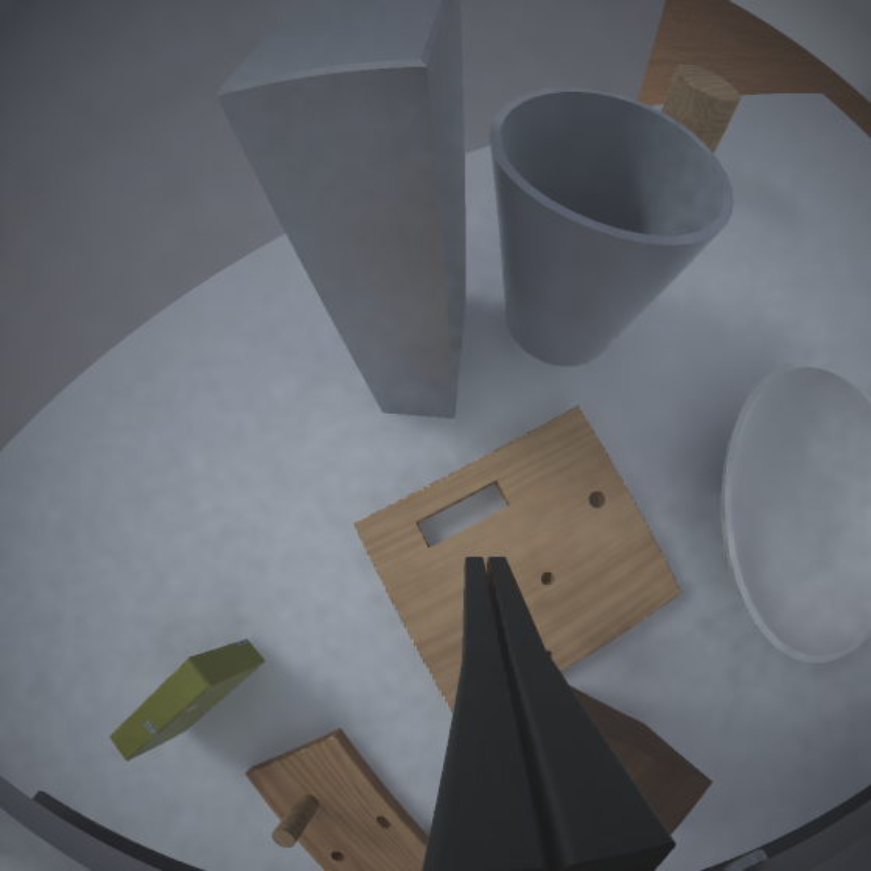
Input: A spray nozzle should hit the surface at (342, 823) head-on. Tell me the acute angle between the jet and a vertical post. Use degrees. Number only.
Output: 0
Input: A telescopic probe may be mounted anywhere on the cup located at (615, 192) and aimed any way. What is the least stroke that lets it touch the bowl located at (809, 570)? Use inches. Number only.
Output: 2
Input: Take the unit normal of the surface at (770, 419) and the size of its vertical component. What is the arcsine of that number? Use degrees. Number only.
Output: 48
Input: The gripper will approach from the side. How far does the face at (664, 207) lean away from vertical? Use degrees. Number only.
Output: 7
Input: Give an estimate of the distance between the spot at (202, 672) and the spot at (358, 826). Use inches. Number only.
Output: 4
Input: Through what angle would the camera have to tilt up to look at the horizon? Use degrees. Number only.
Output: 74
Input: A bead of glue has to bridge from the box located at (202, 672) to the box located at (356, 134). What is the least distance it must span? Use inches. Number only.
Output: 5
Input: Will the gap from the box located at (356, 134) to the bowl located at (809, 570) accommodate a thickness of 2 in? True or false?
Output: true
